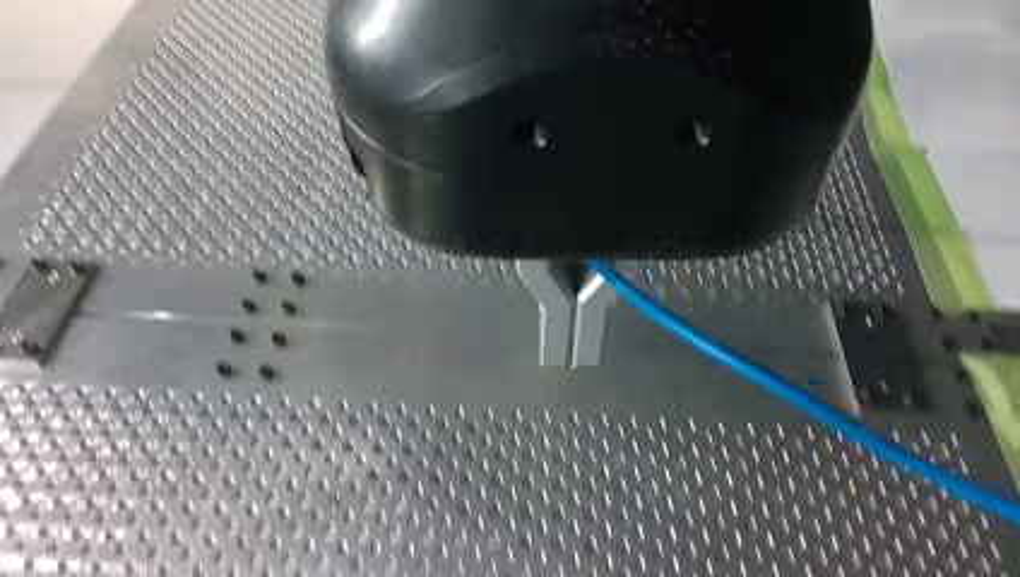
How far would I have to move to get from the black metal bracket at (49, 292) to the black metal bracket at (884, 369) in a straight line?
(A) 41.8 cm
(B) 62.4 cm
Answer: B
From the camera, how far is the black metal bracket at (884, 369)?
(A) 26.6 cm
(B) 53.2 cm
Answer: B
